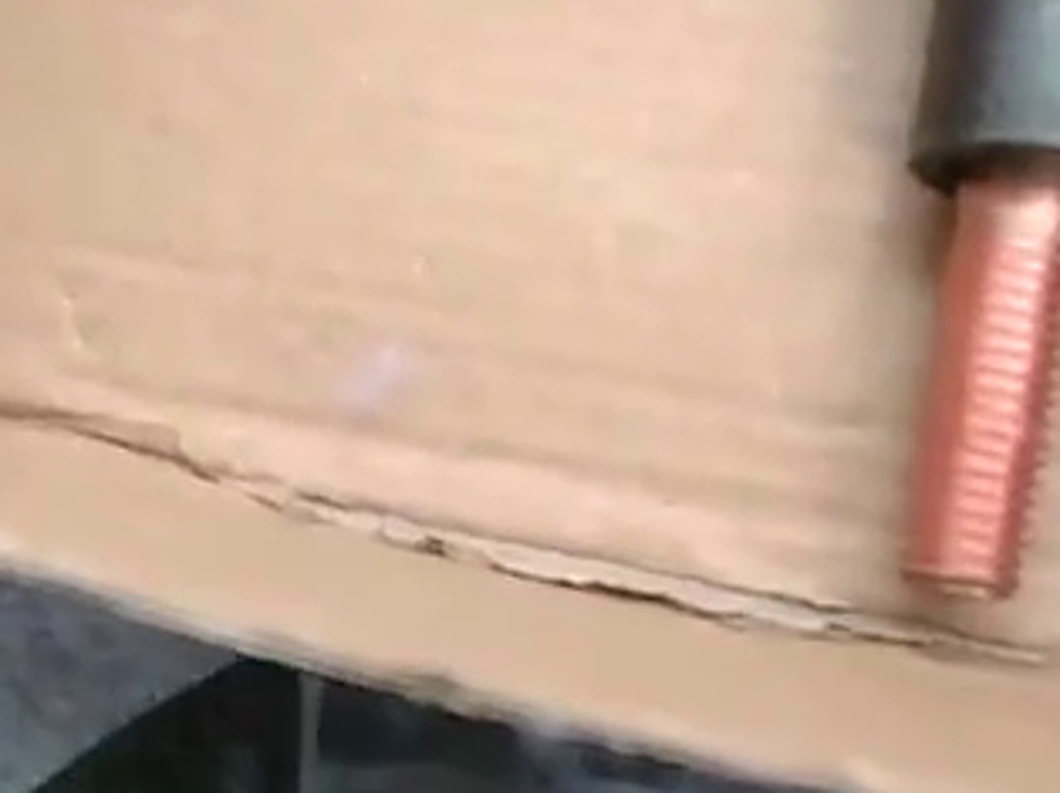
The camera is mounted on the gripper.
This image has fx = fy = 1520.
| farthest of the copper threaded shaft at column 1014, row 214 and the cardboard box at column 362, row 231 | The cardboard box |
